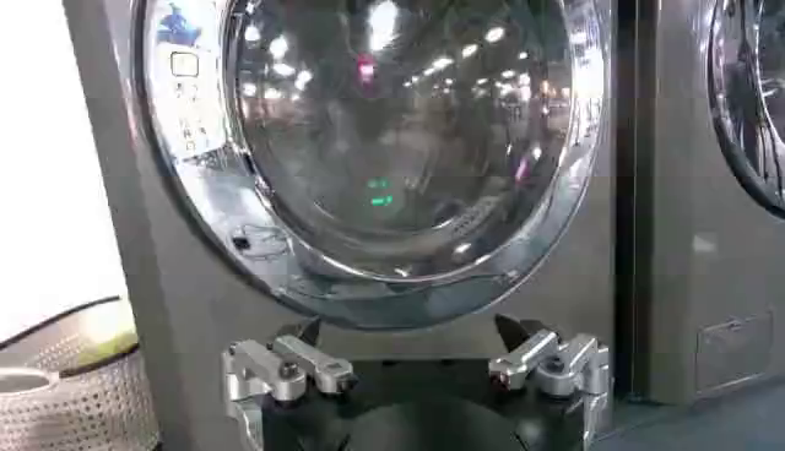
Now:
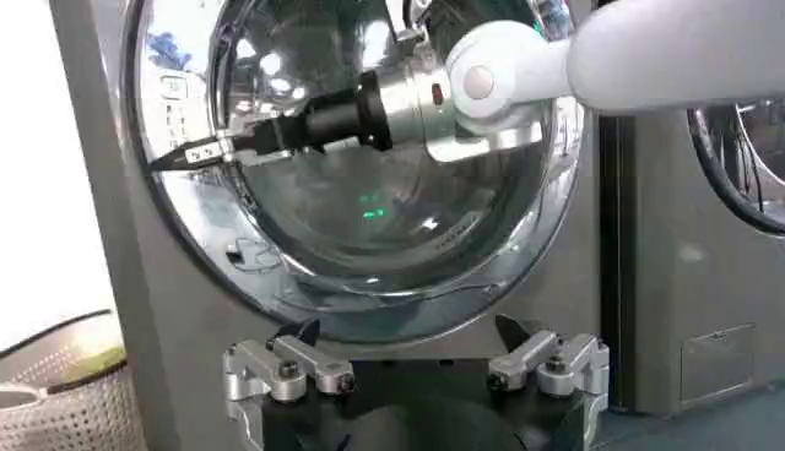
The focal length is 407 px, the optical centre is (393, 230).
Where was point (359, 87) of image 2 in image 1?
moved
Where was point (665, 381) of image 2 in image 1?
[680, 371]
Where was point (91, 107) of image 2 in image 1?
[100, 84]
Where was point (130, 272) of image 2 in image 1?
[141, 254]
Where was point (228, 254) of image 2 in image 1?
[235, 239]
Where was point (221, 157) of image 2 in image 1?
moved
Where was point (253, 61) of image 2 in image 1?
[260, 42]
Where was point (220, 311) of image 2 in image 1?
[231, 295]
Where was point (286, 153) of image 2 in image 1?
moved
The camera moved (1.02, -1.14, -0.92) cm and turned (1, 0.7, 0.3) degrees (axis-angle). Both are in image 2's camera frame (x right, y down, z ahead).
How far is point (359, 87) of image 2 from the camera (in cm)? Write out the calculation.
In image 1: it moved, so can't triangulate
Depth ~ 32.5 cm
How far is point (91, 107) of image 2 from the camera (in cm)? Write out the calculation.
In image 1: (100, 84)
Lens distortion: small
Corrected for the turn = (100, 84) rotated by (-1, -0.7, -0.3) degrees = (93, 92)
Disparity in y = 92 - 107 = -15 px
Pixels from centre = 92 - 230 = -138 px
Depth = (focal length * move down - pixels from centre * move ahead) / disparity = (407 * (-1.14) - (-138) * (-0.92)) / (-15) = (-463.98 - 126.96) / (-15) = -590.94 / (-15) = 39.4 cm
